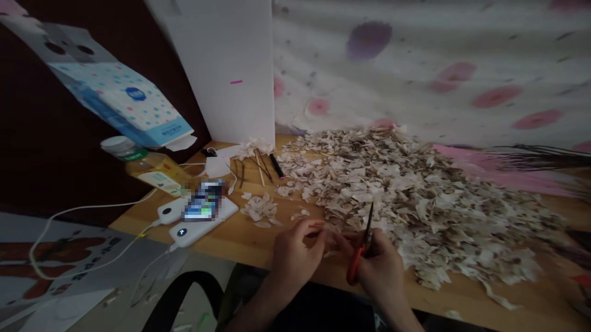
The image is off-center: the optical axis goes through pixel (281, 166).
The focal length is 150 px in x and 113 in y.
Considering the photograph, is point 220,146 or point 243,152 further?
point 220,146

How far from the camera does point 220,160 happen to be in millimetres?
528

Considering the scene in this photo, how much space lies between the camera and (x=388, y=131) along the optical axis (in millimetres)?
525

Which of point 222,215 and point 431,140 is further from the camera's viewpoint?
point 431,140

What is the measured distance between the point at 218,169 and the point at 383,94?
23.64 inches

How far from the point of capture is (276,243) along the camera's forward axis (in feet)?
0.777

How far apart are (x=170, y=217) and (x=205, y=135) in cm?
42.4

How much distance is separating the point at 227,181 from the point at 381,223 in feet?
1.391

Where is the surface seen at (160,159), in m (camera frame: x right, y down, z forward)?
(-0.273, -0.022, 0.328)

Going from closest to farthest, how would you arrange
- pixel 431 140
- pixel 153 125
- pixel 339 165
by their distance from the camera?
pixel 153 125 → pixel 339 165 → pixel 431 140

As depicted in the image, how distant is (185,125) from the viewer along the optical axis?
40.8 centimetres

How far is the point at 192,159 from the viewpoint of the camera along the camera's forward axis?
1.799 ft

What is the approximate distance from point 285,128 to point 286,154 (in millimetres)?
177

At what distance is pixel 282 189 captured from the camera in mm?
425

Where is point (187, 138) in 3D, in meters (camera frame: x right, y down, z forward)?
(-0.275, -0.107, 0.424)

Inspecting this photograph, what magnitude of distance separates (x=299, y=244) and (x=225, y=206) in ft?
0.826

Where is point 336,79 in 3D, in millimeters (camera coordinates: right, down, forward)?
(158, -339, 427)

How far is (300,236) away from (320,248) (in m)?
0.043

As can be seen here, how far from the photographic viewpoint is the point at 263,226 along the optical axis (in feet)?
1.151

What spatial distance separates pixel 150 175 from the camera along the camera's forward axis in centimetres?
31.3

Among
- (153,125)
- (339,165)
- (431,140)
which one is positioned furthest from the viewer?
(431,140)

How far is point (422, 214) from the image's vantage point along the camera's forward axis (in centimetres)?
31.2
